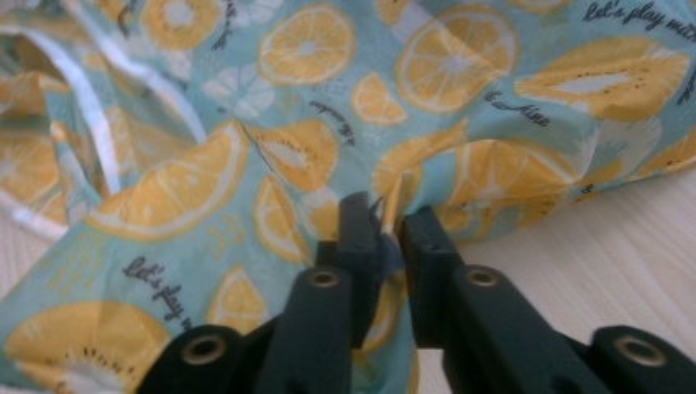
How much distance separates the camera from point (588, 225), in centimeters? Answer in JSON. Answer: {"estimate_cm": 16.4}
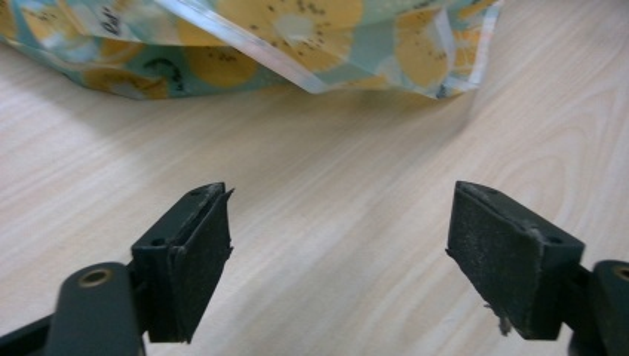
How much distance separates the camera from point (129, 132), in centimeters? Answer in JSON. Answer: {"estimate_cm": 18.2}
